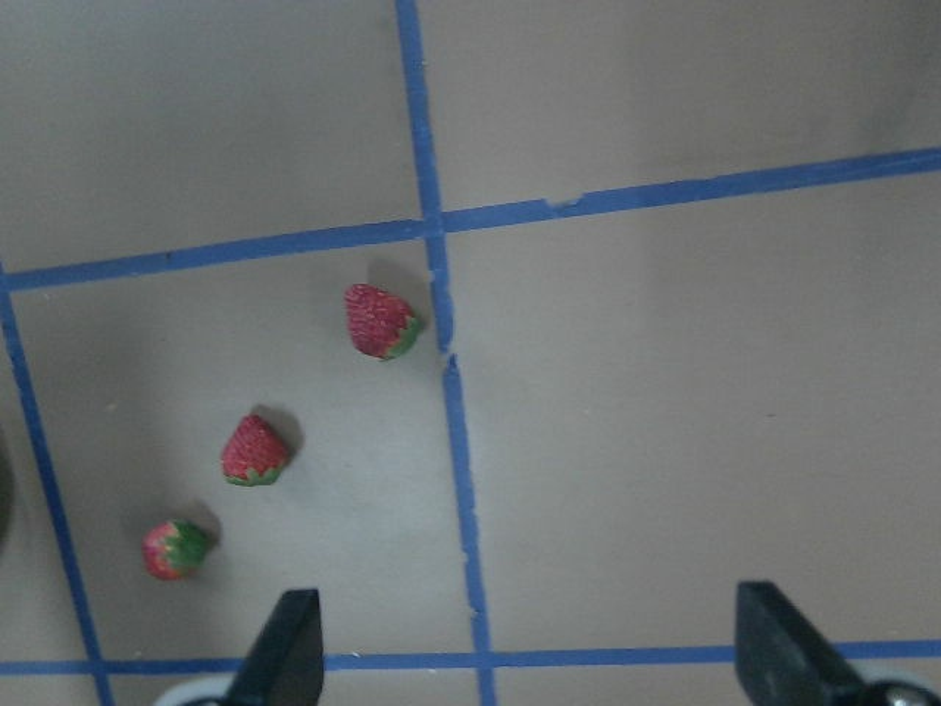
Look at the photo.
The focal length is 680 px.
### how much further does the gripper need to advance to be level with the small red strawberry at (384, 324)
roughly 157 millimeters

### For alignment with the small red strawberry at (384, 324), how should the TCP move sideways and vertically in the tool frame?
left: 54 millimeters, then up: 56 millimeters

